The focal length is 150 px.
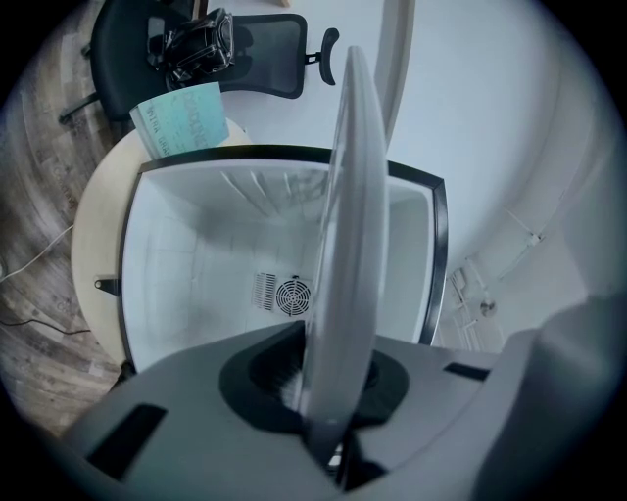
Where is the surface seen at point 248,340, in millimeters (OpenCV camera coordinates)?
(-37, 53, 74)

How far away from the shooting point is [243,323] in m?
0.326

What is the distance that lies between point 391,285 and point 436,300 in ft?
0.192

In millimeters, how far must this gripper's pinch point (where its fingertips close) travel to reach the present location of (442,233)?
150

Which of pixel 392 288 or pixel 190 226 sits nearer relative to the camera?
pixel 392 288

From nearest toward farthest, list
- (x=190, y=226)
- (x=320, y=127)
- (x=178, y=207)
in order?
1. (x=178, y=207)
2. (x=190, y=226)
3. (x=320, y=127)

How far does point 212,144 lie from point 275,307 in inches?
17.85

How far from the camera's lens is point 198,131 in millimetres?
238

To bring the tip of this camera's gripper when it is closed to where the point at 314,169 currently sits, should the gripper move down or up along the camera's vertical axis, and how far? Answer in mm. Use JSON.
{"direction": "up", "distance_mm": 133}

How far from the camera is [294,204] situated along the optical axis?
225mm

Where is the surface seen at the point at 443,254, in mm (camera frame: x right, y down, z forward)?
(138, 6, 127)

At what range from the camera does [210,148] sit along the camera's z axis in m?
0.140

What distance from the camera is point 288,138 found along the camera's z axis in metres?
0.939

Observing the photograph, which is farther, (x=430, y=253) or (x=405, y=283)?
(x=405, y=283)

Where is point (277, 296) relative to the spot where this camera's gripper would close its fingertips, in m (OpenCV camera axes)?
(-0.088, 0.056, 0.215)

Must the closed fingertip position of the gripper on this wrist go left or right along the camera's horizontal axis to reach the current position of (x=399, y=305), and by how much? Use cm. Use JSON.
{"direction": "right", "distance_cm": 9.4}

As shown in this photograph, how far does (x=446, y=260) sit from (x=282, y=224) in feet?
1.012

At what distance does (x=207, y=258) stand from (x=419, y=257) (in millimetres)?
431

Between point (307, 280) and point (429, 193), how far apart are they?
0.275m

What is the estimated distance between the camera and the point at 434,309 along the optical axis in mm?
123

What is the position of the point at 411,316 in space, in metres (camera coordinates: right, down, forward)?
(0.105, 0.071, 0.131)

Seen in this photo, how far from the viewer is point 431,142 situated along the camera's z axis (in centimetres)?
70.3

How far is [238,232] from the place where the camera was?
0.340 metres

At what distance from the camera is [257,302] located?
12.97 inches

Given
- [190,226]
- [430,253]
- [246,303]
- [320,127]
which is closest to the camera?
[430,253]

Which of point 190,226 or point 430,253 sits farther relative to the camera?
point 190,226

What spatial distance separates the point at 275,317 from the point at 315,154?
33.3 cm
